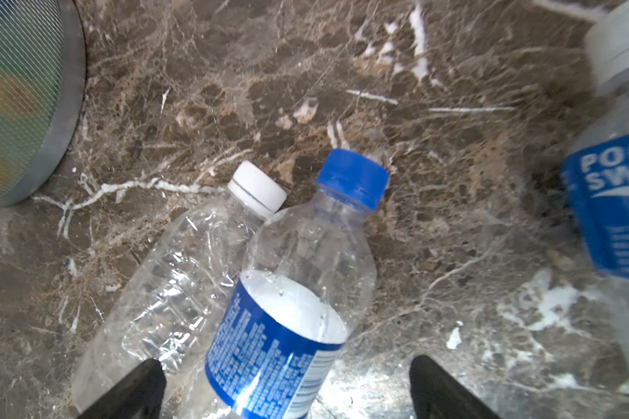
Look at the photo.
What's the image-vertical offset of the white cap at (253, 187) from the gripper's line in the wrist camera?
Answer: Up by 4.3 cm
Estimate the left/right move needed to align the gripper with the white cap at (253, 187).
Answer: Left by 1.6 cm
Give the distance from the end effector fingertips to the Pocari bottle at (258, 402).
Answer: Roughly 2.2 cm
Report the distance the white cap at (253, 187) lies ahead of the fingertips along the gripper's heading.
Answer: Roughly 6.8 cm
